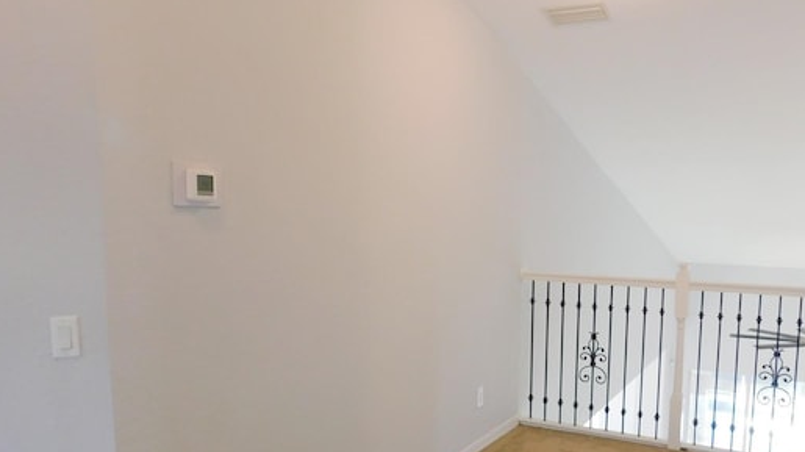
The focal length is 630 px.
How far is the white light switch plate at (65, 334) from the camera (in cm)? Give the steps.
Edge pixels: (65, 315), (65, 358)
Real size: about 11.5 cm
Apparent size = 358 - 315 = 43 px
Distance = focal length * real size / apparent size = 630 * 11.5 / 43 = 168.5 cm
